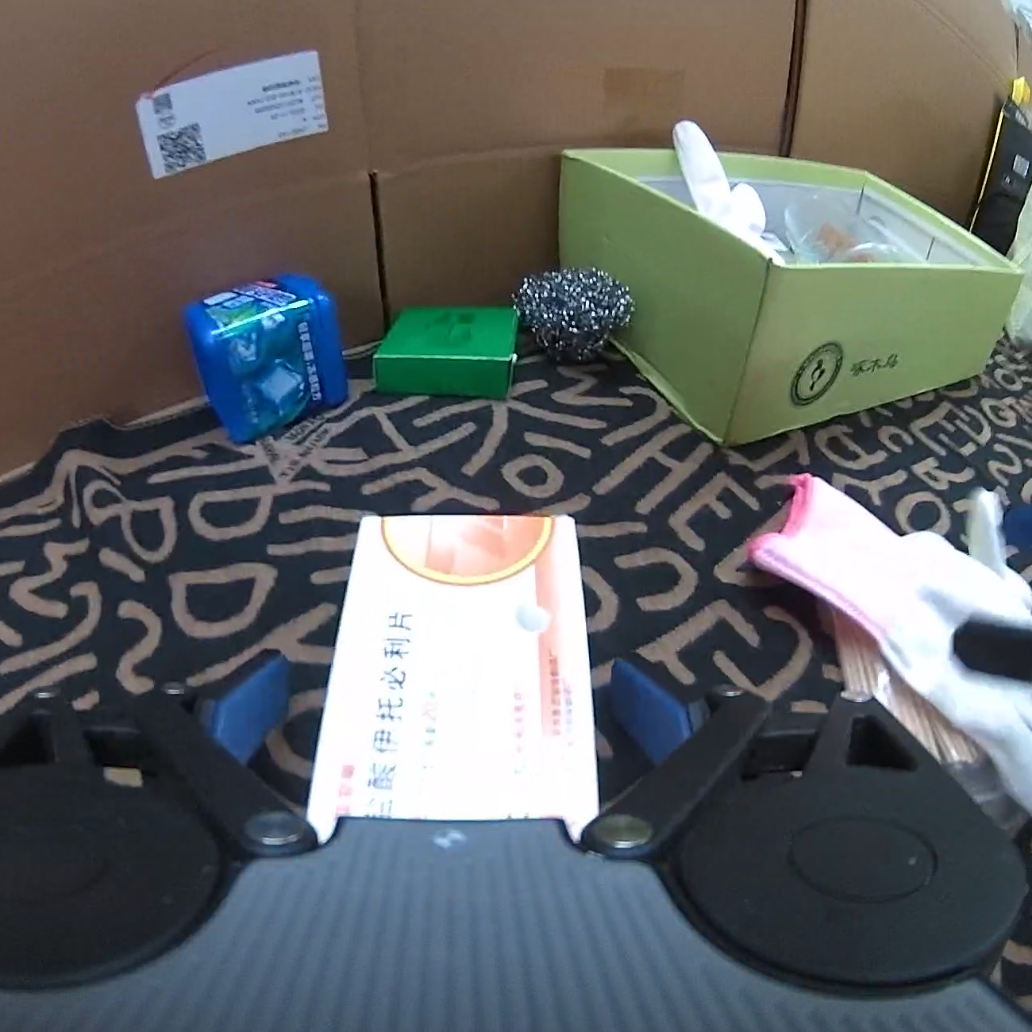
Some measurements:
Question: Can the hand, opened 40 millimetres, get around the small green box at column 435, row 349?
Answer: no

Question: Straight-line distance, the lime-green box at column 752, row 345 to the small green box at column 435, row 349? No need to be exact.
Answer: 133 millimetres

Question: Say the depth of the small green box at column 435, row 349. No need to be exact.
Answer: 252 millimetres

Question: Guess how far the white barcode label at column 214, row 116 is from the lens. No need to be exact.
Answer: 190 millimetres

